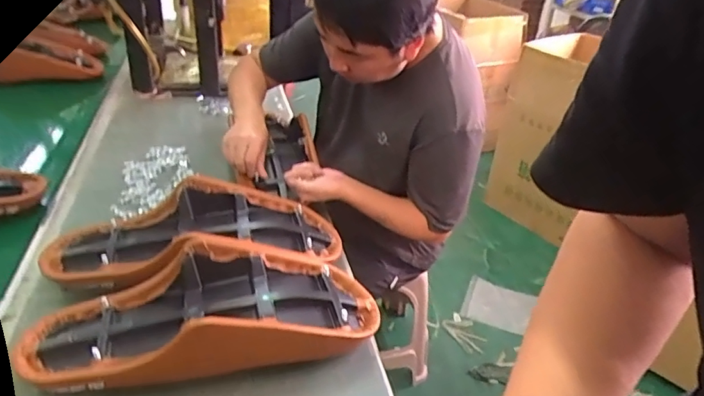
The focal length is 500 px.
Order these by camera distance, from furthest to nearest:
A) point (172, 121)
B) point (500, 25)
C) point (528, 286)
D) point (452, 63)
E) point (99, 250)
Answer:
point (500, 25) → point (528, 286) → point (172, 121) → point (452, 63) → point (99, 250)

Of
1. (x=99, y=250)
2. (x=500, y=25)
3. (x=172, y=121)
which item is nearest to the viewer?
(x=99, y=250)

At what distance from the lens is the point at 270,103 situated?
155.8 centimetres

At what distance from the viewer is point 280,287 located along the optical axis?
2.417 ft

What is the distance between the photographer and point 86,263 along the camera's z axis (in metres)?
0.789

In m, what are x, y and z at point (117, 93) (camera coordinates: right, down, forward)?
(-0.677, -0.302, 1.443)

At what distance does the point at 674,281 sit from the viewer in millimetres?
338

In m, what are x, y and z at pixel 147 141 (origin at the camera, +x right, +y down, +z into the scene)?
(-0.510, -0.142, 1.250)

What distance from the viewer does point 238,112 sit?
106.9cm

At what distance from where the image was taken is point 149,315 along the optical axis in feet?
2.210

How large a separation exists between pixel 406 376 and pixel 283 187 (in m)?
0.871

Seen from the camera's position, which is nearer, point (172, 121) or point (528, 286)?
point (172, 121)

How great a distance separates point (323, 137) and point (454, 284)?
4.101 ft

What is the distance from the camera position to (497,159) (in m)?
2.325

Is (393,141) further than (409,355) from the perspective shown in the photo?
No

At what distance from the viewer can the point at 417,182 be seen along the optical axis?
0.994 meters

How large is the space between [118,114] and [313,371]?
2.913ft

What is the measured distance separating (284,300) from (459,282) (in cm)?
162.5

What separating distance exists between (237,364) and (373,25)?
57.1cm

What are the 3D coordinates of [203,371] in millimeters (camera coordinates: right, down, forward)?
(-184, 216, 622)

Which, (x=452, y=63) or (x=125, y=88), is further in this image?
(x=125, y=88)

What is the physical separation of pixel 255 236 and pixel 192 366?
0.268 metres

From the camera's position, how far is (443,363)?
1.683m
